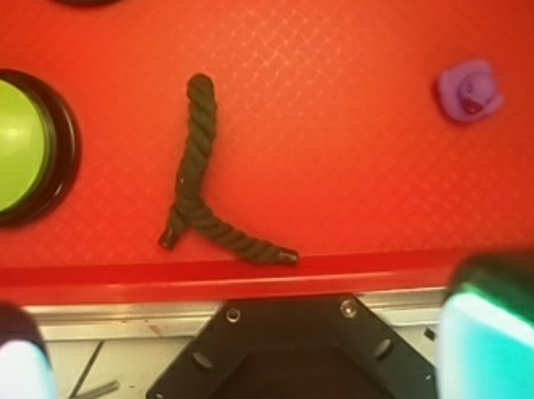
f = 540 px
Horizontally in the image, the tray at 329,252 is, relative to the duck, to the left.
Toward the duck, the tray at 329,252 must move in the image in this vertical direction: up.
